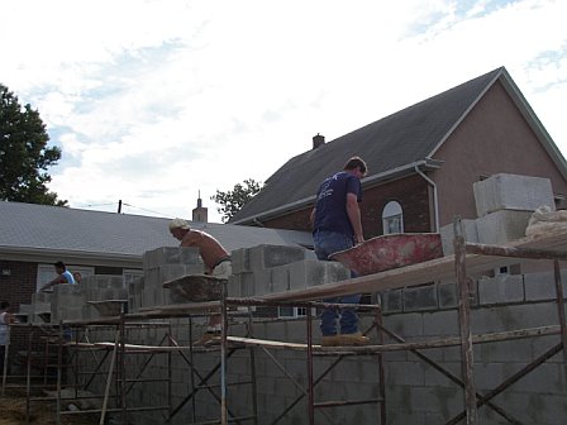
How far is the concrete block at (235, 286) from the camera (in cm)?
633.6
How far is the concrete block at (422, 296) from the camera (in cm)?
562.1
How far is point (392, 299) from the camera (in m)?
5.875
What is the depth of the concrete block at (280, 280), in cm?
557.0
